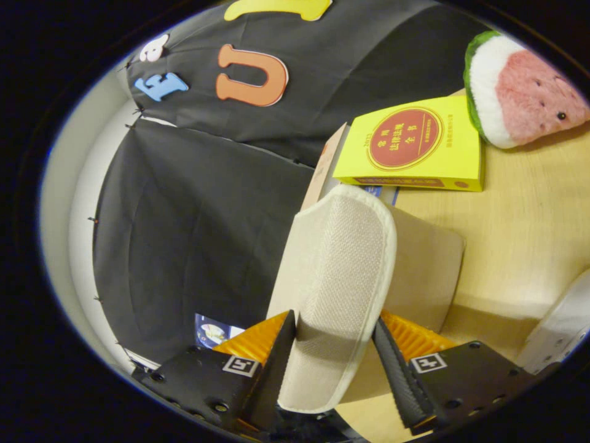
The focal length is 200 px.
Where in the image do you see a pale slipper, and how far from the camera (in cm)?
(333, 276), 10.9 cm

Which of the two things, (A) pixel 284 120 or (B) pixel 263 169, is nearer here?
(A) pixel 284 120

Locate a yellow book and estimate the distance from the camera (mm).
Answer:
(413, 144), 220 mm

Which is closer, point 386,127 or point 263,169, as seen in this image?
point 386,127

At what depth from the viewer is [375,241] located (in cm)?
11.0

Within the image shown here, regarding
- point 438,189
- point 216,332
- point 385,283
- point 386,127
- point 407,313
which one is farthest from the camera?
point 216,332

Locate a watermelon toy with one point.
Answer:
(520,92)

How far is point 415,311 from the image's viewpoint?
13.1 cm

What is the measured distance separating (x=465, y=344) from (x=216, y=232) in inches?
42.08

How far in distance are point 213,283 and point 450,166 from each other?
1162 mm

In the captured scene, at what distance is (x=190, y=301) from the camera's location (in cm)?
98.6

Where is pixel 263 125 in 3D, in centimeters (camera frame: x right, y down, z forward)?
(-14.5, -43.6, 70.6)

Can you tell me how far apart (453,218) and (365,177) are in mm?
154

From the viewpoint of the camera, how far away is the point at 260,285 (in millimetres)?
1020

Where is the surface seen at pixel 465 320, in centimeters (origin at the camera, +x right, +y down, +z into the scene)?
(16.6, 11.9, 11.8)

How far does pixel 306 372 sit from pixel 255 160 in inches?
37.54

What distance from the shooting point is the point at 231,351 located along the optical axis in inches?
2.94

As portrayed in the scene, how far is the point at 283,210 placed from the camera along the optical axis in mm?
958

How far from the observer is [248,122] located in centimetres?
71.9

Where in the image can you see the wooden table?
[539,227]

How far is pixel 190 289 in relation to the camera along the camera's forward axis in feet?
3.258
